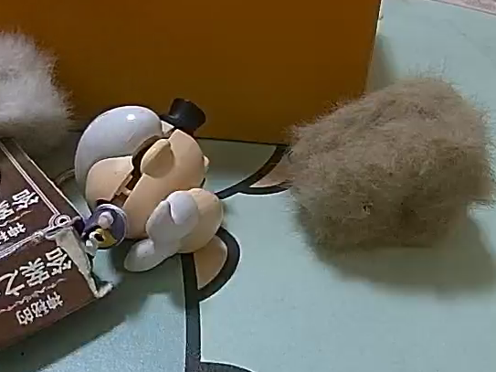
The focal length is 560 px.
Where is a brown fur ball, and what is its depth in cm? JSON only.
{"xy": [393, 164], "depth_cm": 12.9}
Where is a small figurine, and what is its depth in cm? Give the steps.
Pixel: (144, 164)
Opposite edges: (137, 107), (158, 264)
Span in pixels = sqrt((158 - 137)**2 + (264 - 107)**2) = 158 px
Physical span ~ 3.9 cm
Distance = focal length * physical span / span in pixels = 560 * 3.9 / 158 = 13.8 cm
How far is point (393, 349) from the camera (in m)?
0.13
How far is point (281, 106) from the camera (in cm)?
16.8
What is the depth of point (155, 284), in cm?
14.2
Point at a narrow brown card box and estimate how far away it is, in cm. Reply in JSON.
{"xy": [7, 260], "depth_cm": 11.7}
